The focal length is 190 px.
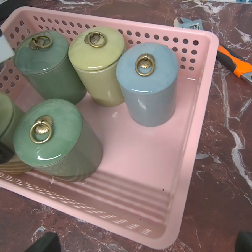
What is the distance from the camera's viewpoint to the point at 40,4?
50.7 centimetres

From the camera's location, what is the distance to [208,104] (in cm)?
29.5

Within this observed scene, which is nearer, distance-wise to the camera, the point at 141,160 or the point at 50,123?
the point at 50,123

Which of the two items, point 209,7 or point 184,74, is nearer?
point 184,74

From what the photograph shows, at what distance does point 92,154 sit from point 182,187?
0.133 m

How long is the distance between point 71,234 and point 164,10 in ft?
1.436

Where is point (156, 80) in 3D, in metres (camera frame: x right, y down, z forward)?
(0.038, -0.049, 0.220)

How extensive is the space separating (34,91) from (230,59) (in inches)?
14.12

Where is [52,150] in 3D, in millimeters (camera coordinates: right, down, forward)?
(-76, 24, 205)

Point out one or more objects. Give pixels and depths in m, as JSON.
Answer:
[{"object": "green canister", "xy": [47, 137], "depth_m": 0.206}, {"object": "pink basket", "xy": [189, 150], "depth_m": 0.184}]

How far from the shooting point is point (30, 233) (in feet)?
0.860

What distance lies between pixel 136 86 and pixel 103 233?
0.591ft

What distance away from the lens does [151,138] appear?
0.938ft

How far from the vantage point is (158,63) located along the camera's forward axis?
22.6cm

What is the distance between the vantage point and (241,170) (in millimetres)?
240

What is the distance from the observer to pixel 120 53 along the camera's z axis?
25.5cm

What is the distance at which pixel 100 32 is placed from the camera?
269 mm
